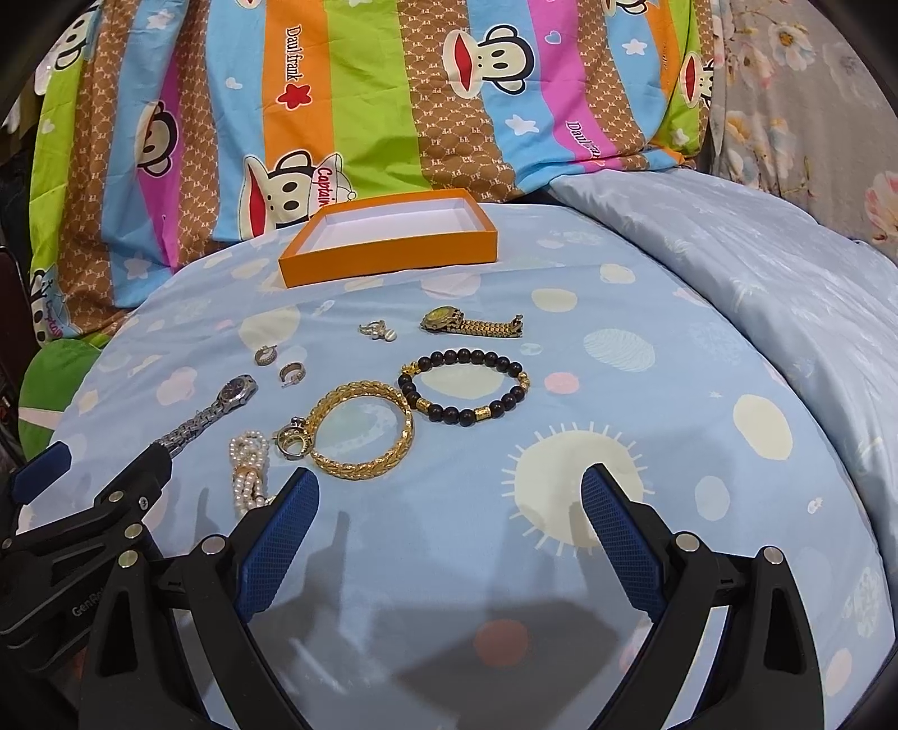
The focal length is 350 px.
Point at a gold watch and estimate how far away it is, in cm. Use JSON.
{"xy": [470, 323], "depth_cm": 23.3}
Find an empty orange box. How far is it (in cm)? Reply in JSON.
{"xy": [388, 260], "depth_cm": 30.3}
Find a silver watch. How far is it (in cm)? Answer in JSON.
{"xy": [209, 413], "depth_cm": 18.6}
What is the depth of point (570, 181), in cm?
46.2
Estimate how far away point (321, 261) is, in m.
0.294
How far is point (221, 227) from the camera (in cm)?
48.8
